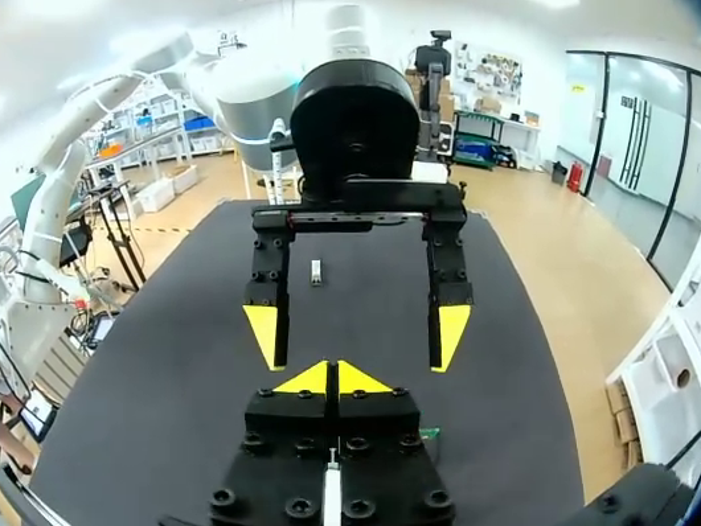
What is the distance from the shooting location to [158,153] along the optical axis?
4.117 meters

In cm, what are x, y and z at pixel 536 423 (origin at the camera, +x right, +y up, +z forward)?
(21.8, -18.7, 23.2)

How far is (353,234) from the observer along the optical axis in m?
0.544

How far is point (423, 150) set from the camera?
88.84 inches

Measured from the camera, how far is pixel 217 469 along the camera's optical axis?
199mm

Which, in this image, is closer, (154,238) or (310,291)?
(310,291)

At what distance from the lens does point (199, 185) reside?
296.8cm

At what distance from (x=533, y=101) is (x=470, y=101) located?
1171 mm

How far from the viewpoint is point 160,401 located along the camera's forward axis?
0.251 meters

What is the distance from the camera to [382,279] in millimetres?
440

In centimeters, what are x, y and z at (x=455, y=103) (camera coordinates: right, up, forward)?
(157.4, 236.0, 344.7)

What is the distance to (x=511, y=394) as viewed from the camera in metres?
0.269

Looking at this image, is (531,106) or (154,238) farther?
(531,106)

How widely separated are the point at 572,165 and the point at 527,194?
4.945 ft

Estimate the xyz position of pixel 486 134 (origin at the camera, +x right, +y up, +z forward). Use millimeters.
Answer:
(2030, 1916, 3493)

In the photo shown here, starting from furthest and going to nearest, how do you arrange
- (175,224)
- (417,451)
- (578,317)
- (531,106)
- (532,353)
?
(531,106)
(175,224)
(578,317)
(532,353)
(417,451)

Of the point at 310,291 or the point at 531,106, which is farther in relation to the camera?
the point at 531,106

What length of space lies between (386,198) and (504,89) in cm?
465.7

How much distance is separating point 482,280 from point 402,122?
38.3cm

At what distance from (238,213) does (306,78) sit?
0.558 m

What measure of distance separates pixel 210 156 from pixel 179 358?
468.6 cm

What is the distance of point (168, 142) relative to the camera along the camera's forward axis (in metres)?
3.954

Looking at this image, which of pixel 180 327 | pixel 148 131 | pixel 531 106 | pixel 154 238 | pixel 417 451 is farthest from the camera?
pixel 531 106
